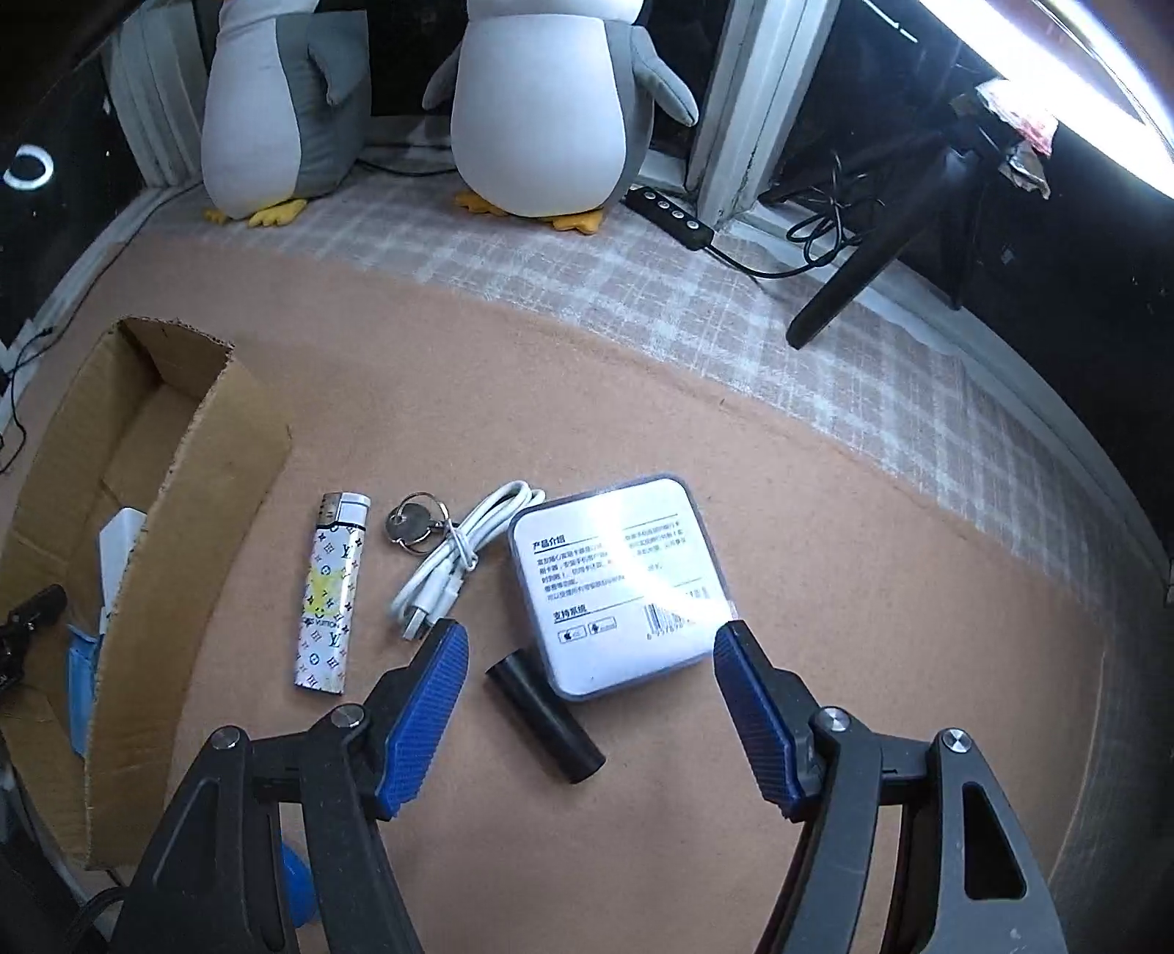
If the camera turned away from the patterned lighter by mistake, from which edge of the view would the patterned lighter leave, right or left? Answer in JSON.
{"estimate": "left"}
Which direction, right or left, must x grow across the image so that the black cylinder @ (544, 716) gets a larger x than the patterned lighter? Answer in JSON.
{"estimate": "right"}
